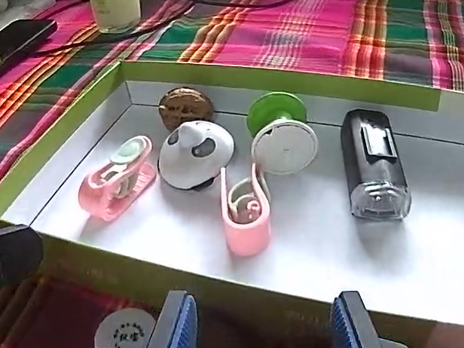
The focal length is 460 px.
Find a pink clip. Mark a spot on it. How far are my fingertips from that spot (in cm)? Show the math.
Where the fingertips would meet: pixel (262, 317), depth: about 12.9 cm
Pink clip: pixel (109, 191), depth: about 21.9 cm
Ahead = object depth - fingertip depth = 21.9 - 12.9 = 9.0 cm
Right of the fingertips: about -7.4 cm
Down from the fingertips: about -3.6 cm
Distance = sqrt(ahead^2 + right^2 + down^2) = sqrt(9.0^2 + (-7.4)^2 + (-3.6)^2) = 12.2 cm
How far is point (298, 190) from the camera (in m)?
0.235
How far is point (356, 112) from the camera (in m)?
0.246
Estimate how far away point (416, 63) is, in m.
0.319
